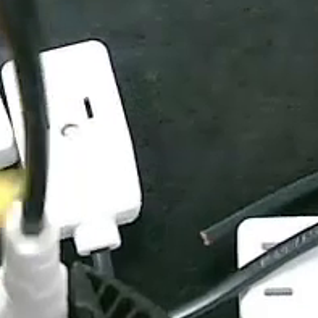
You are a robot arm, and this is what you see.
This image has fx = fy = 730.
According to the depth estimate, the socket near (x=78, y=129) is 184 millimetres from the camera.
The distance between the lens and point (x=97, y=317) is 118 millimetres.
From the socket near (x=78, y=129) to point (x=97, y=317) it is 75 millimetres.
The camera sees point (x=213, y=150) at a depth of 206 millimetres.
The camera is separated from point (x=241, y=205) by 202 millimetres.
